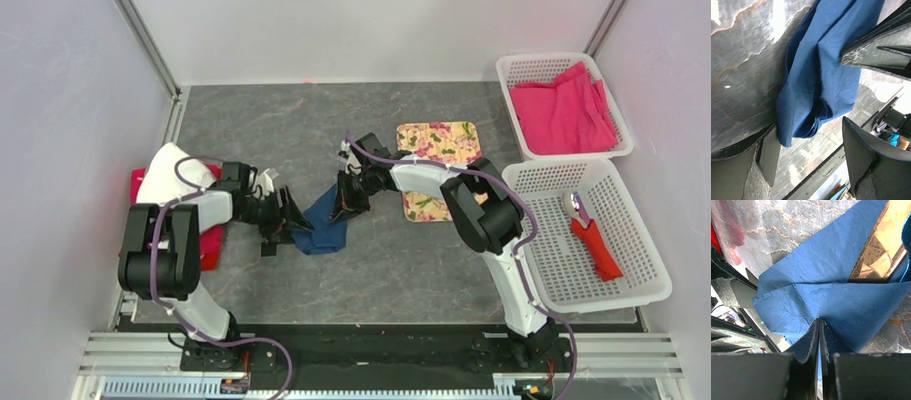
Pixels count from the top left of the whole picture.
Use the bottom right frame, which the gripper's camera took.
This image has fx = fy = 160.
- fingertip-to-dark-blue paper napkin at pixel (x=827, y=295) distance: 4.2 cm
